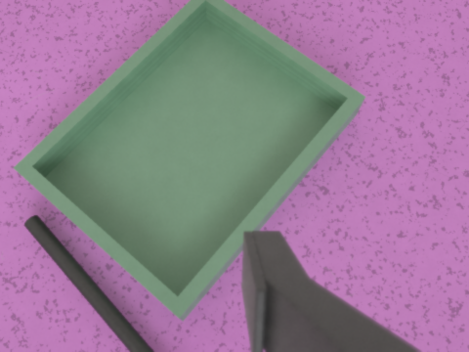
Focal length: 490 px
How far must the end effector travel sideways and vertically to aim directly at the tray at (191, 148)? Needs 1.9 centimeters to the right and 0.6 centimeters up to point at the tray at (191, 148).
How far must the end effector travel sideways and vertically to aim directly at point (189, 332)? Needs 1.9 centimeters to the right and 6.0 centimeters down to point at point (189, 332).
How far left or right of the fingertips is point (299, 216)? 6.5 centimeters to the right.
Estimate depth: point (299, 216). The depth is 20.7 centimeters.
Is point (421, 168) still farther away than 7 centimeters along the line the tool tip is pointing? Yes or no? Yes.
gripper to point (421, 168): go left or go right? I'd say right.
